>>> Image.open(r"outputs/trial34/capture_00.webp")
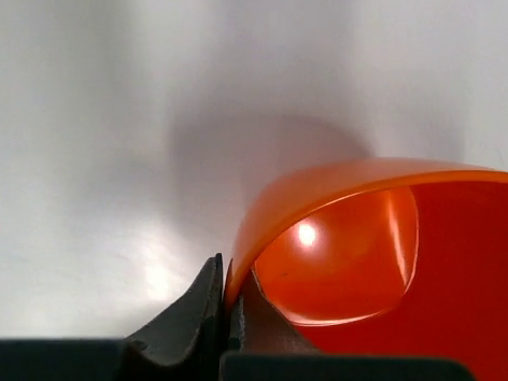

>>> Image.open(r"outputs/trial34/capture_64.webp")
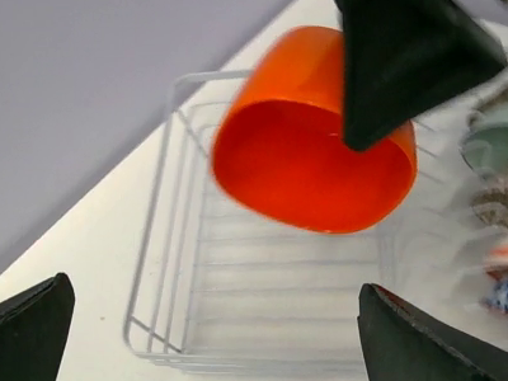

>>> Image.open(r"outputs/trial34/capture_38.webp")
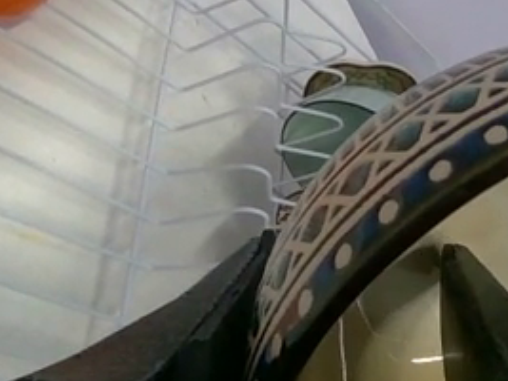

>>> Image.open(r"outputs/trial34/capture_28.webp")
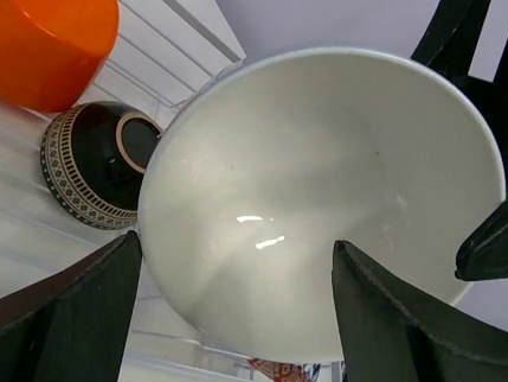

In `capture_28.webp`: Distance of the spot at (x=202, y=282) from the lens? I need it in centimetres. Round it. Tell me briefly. The spot at (x=202, y=282) is at a depth of 17 centimeters.
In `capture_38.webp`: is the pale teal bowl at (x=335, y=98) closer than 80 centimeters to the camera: Yes
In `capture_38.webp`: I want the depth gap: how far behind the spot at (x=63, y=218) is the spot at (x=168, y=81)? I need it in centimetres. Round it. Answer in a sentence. Relative to the camera, the spot at (x=168, y=81) is deeper than the spot at (x=63, y=218) by 8 centimeters.
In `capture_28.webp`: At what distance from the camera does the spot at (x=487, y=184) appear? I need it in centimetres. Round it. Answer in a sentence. The distance between the camera and the spot at (x=487, y=184) comes out to 15 centimeters.
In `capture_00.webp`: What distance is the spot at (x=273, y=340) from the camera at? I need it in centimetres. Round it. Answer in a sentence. Relative to the camera, the spot at (x=273, y=340) sits at a depth of 8 centimeters.
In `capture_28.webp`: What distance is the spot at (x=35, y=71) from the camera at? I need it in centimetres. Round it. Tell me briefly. The spot at (x=35, y=71) is at a depth of 34 centimeters.
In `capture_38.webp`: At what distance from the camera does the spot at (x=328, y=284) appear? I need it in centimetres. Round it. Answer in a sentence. Along the camera's viewing axis, the spot at (x=328, y=284) is 10 centimeters out.
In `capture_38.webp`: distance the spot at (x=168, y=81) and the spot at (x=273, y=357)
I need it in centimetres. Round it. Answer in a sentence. The spot at (x=168, y=81) and the spot at (x=273, y=357) sit about 40 centimeters from each other.
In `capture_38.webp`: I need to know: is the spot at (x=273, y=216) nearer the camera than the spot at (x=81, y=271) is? No
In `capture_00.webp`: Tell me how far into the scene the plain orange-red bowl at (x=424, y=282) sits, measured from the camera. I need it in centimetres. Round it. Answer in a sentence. The z-distance from the camera to the plain orange-red bowl at (x=424, y=282) is 19 centimeters.
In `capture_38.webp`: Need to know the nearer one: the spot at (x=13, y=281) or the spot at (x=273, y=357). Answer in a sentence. Between the spot at (x=273, y=357) and the spot at (x=13, y=281), the nearer to the camera turns out to be the spot at (x=273, y=357).
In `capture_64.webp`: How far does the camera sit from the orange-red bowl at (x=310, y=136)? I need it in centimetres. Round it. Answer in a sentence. The distance between the camera and the orange-red bowl at (x=310, y=136) comes out to 32 centimeters.
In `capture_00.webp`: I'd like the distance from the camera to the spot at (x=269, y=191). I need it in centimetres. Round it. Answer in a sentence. The z-distance from the camera to the spot at (x=269, y=191) is 20 centimeters.
